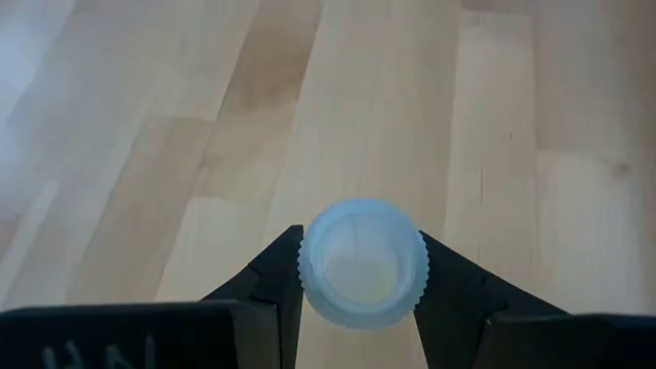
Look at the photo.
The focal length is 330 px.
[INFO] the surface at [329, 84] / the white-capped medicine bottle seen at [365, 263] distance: 16cm
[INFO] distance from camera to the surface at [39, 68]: 24cm
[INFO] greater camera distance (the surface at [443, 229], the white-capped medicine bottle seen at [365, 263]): the surface at [443, 229]
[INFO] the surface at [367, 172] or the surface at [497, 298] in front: the surface at [497, 298]
